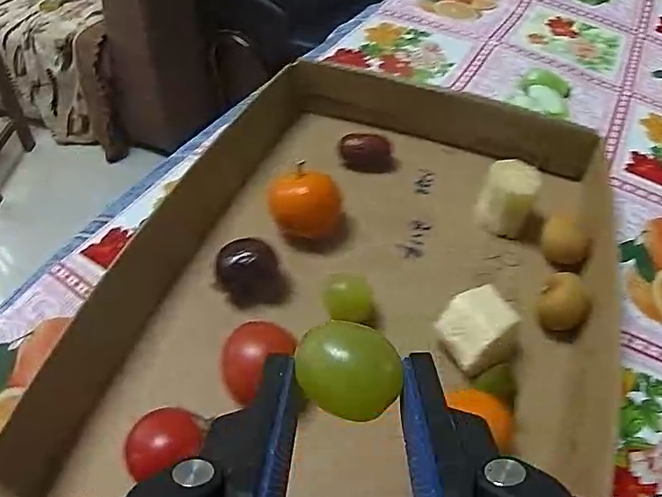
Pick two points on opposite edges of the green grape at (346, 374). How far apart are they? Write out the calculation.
Physical size ≈ 2.1 cm
Edges: (334, 414), (363, 326)
Size in the image = √((363 − 334)² + (414 − 326)²) = 93 px
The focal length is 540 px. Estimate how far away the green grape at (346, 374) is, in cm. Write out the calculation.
Distance = focal length × physical size / size in the image = 540 × 2.1 / 93 = 12.2 cm
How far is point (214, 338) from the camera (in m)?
0.236
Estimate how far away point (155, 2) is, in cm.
123.4
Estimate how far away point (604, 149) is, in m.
0.292
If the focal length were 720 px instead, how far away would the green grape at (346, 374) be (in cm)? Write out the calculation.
Distance = focal length × physical size / size in the image = 720 × 2.1 / 93 = 16.3 cm
